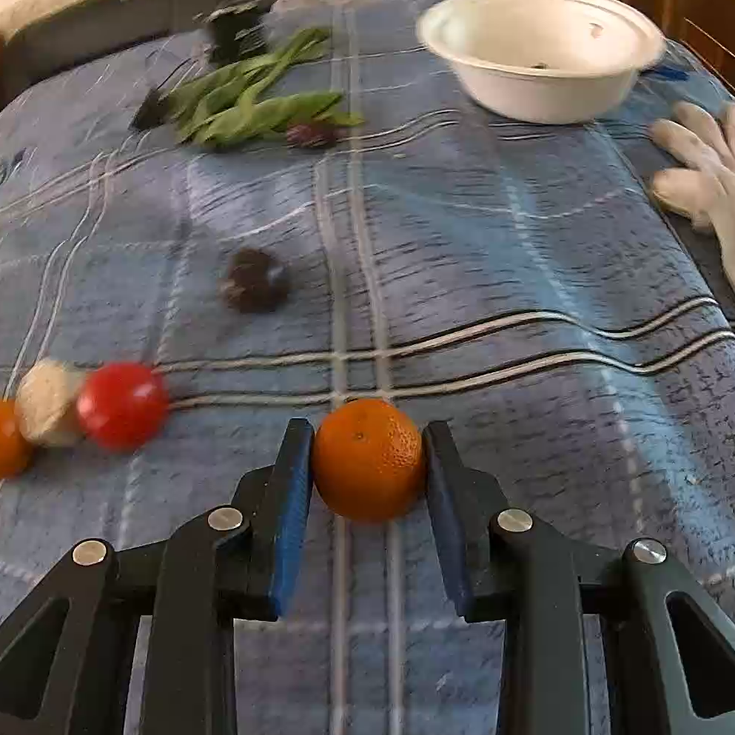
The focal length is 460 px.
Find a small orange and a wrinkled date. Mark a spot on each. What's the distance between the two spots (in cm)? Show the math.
Small orange: at (368, 450), depth ~ 10.2 cm
Wrinkled date: at (257, 283), depth ~ 16.3 cm
Gap across the image ~ 5.9 cm
Depth gap = 16.3 - 10.2 = 6.1 cm
Distance = sqrt(gap across the image**2 + depth gap**2) = sqrt(5.9**2 + 6.1**2) = 8.5 cm
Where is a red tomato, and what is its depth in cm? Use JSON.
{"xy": [121, 400], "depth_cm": 12.7}
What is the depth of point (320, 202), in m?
0.181
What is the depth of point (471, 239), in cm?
16.1
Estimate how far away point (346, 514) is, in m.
0.105
